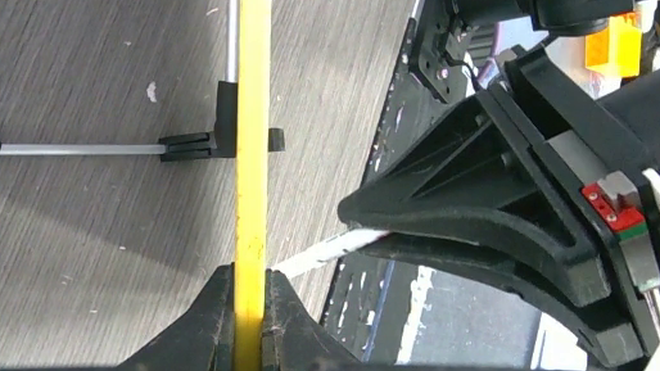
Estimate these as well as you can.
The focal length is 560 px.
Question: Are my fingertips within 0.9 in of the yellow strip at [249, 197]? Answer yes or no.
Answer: No

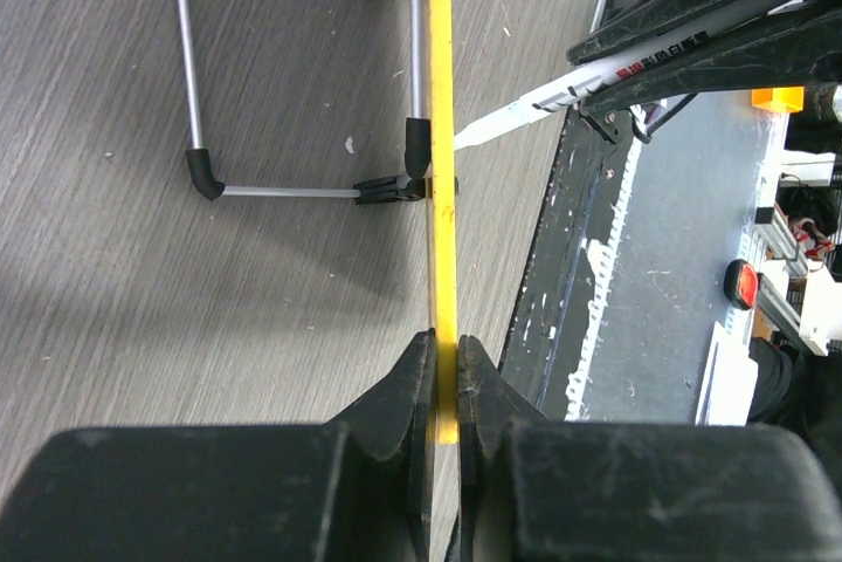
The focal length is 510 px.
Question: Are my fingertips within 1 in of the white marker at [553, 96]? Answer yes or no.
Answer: No

